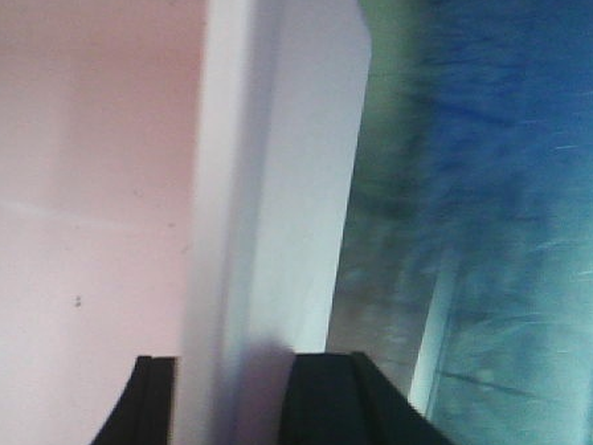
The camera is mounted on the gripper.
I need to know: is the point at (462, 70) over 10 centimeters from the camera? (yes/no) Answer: Yes.
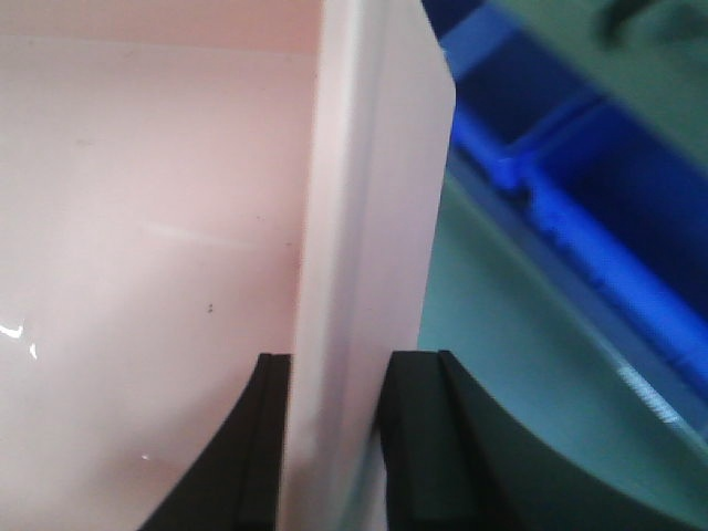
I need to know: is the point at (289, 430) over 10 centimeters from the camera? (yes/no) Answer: No.
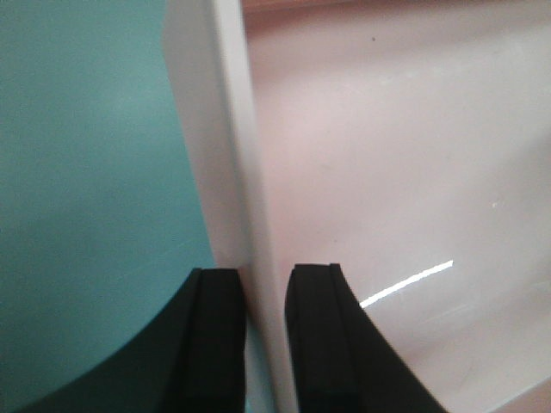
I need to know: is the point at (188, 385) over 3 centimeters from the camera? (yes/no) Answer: Yes.
